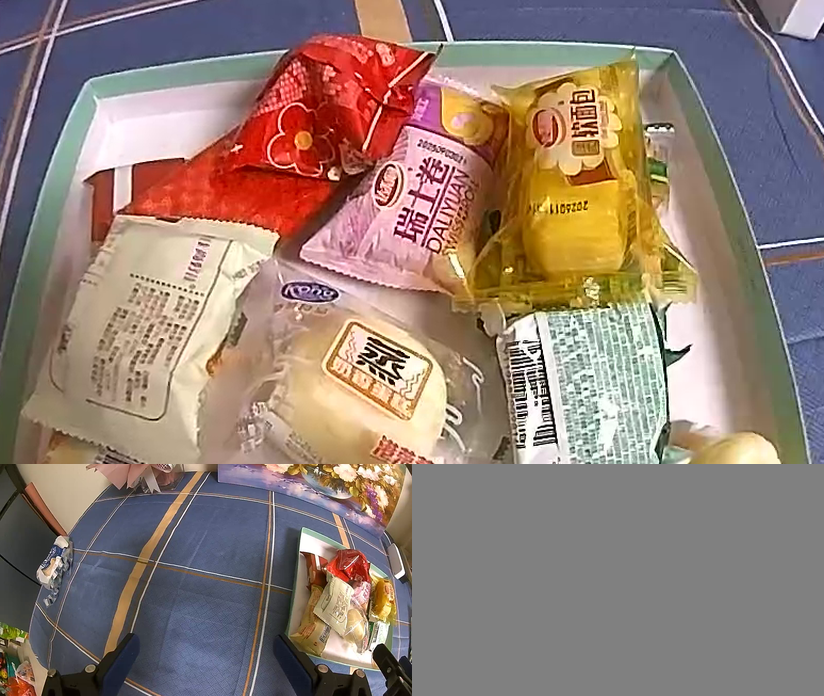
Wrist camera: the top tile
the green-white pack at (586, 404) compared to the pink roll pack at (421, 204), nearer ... The green-white pack
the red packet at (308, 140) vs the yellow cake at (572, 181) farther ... The red packet
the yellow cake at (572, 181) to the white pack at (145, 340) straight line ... 142 mm
